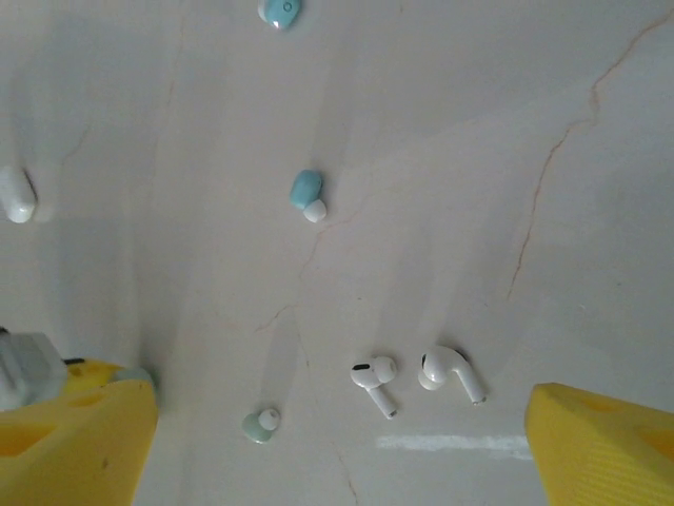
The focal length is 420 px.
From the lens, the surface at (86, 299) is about 15.8 inches away.
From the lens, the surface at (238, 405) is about 11.2 inches away.
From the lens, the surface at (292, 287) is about 9.6 inches away.
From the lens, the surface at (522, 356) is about 6.9 inches away.
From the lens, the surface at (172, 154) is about 11.8 inches away.
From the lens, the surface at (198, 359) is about 12.0 inches away.
